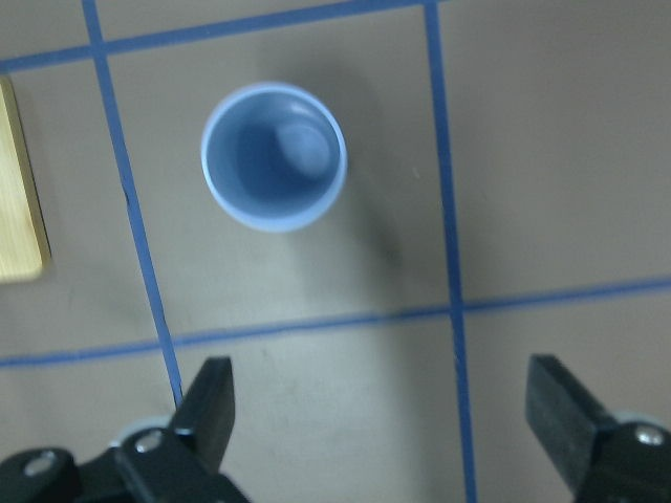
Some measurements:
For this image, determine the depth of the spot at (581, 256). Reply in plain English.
I'd estimate 37.9 cm.

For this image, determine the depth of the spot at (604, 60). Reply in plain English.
I'd estimate 34.5 cm.

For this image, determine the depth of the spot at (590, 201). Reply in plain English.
I'd estimate 36.9 cm.

